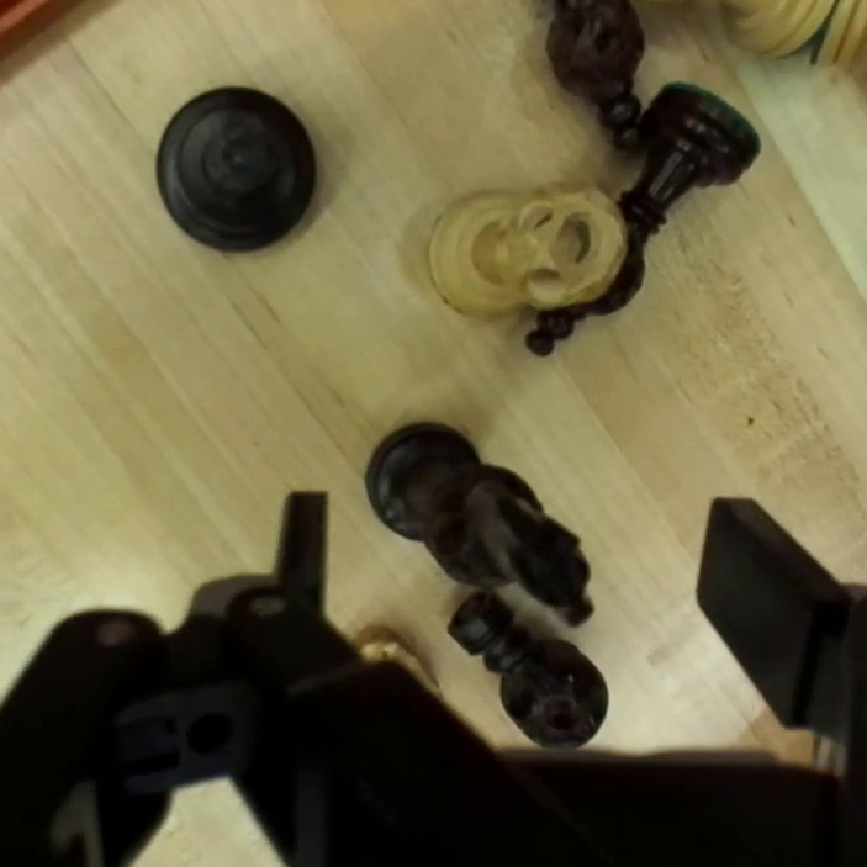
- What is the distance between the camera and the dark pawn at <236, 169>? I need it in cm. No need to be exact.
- Roughly 20 cm
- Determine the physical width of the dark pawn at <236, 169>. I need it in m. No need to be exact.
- Roughly 0.04 m
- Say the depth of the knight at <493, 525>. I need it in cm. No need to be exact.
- Roughly 15 cm
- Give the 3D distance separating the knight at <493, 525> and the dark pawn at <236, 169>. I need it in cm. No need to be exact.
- Roughly 10 cm
